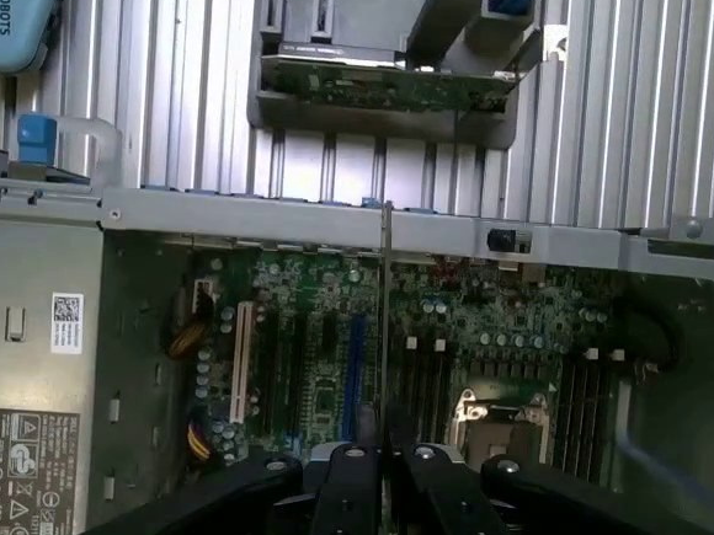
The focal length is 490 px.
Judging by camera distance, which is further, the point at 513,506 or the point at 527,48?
the point at 527,48

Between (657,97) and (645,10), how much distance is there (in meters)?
0.071

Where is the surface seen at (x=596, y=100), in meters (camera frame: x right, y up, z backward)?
(0.193, 0.135, -0.395)

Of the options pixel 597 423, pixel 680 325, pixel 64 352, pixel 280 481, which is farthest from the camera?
pixel 597 423

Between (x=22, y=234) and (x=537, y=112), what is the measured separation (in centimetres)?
36.0

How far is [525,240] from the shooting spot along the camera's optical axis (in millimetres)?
214

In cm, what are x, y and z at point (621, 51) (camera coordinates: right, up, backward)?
(21.3, 17.5, -39.6)

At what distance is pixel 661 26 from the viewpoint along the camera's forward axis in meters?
0.399

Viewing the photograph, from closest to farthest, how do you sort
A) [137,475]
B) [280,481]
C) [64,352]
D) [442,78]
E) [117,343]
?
[280,481] < [64,352] < [117,343] < [137,475] < [442,78]

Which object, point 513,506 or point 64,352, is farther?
point 64,352

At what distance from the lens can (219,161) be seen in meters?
0.366

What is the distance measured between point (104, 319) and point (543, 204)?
0.327 meters

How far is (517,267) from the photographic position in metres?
0.341

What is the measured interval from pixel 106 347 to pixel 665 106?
1.449ft

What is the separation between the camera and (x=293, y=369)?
13.96 inches

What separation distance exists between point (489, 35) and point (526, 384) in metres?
0.262

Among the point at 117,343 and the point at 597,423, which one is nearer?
the point at 117,343

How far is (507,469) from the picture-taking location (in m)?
0.101

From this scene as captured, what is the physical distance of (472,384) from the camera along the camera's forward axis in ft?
1.202

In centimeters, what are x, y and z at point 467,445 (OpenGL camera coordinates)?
(8.3, -13.5, -36.6)

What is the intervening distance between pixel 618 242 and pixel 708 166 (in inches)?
10.37

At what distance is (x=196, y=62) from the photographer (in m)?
0.363

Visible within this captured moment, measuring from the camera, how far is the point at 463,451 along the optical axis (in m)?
0.366
